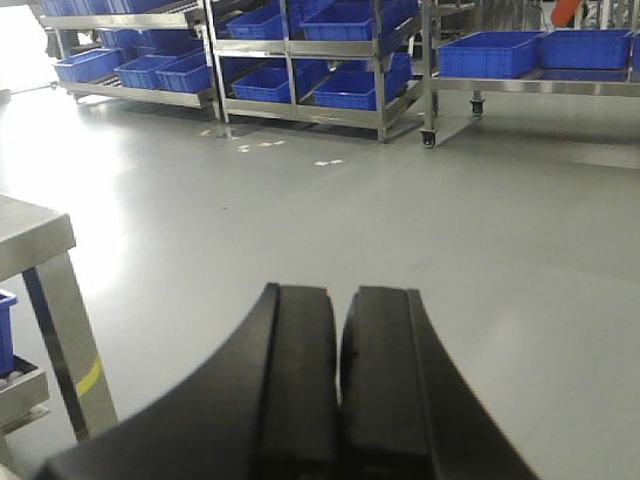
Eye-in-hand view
Operator: How much farther than the spot at column 331, row 246 is the spot at column 475, row 61 from the camera?
A. 0.15 meters B. 0.33 meters C. 1.51 meters D. 0.70 meters
Robot: D
Operator: Please identify which of the spot at column 428, row 200 and the spot at column 453, row 274 is nearest the camera.
A. the spot at column 428, row 200 B. the spot at column 453, row 274
Robot: B
Operator: If you measured from the camera, would the spot at column 284, row 196 or the steel counter near column 9, row 238 be closer?
A. the spot at column 284, row 196 B. the steel counter near column 9, row 238
Robot: B
Operator: Estimate how far from the lens the spot at column 200, row 281 is.
A. 0.45 meters B. 0.93 meters C. 3.96 meters D. 1.92 meters
Robot: D
Operator: Range to the spot at column 207, row 27?
A. 3.56 meters B. 1.86 meters
Robot: A
